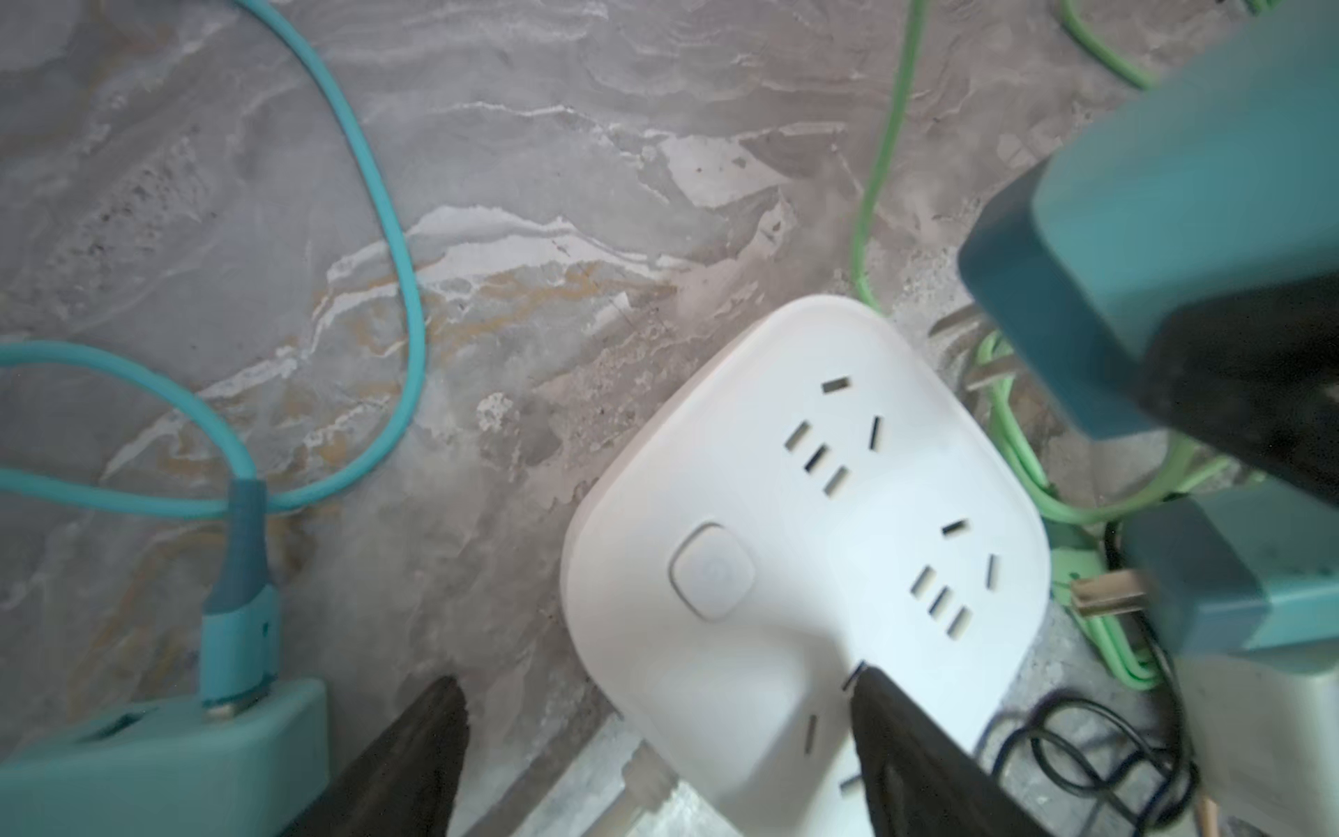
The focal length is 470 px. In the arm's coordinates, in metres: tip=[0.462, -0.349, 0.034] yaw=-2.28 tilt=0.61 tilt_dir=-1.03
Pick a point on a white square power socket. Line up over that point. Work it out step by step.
White square power socket: pixel (796, 544)
Where the gripper would land: (653, 699)
Error right in the image ≈ 0.028 m
Error up in the image ≈ 0.028 m
Image right, in the arm's axes = (cos(yaw), sin(yaw)) = (cos(-2.28), sin(-2.28)) = (-0.651, -0.759)
Image up, in the arm's axes = (-sin(yaw), cos(yaw)) = (0.759, -0.651)
Move = error right × image right + error up × image up = 0.028 × (-0.651, -0.759) + 0.028 × (0.759, -0.651) = (0.003, -0.039) m
New position = tip + move = (0.462, -0.349) + (0.003, -0.039) = (0.465, -0.388) m
Distance to move = √(0.003² + (-0.039)²) = 0.039 m
Already lined up (within 0.02 m)? 0.039 ≥ 0.02, so no
